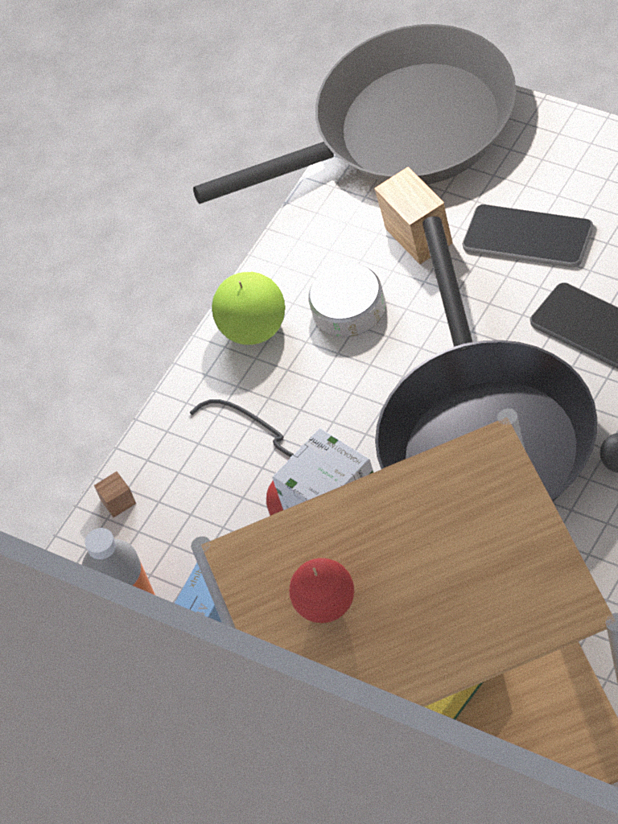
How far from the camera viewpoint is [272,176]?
3160 millimetres

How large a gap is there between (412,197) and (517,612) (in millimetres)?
735

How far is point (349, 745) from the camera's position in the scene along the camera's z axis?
87.83 inches

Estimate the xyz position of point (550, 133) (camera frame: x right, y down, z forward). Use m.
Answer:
(0.284, -0.328, 3.181)

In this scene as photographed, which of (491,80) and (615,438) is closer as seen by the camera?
(615,438)

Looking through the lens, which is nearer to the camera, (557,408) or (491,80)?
(557,408)

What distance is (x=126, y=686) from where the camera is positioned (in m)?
2.40

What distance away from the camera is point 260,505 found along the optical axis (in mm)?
2948

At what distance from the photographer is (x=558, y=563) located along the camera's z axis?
8.187 ft

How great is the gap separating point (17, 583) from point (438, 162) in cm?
103.5

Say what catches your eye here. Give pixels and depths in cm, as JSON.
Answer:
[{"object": "phone", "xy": [528, 235], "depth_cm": 308.7}]

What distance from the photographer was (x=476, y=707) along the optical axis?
9.006 ft

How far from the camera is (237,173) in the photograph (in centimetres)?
314.8

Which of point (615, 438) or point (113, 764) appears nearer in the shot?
point (113, 764)

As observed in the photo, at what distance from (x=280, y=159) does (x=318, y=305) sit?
0.21 metres

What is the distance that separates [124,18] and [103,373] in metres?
0.75

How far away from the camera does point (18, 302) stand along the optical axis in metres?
4.25

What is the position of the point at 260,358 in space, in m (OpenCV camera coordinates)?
(-0.055, -0.061, 3.067)
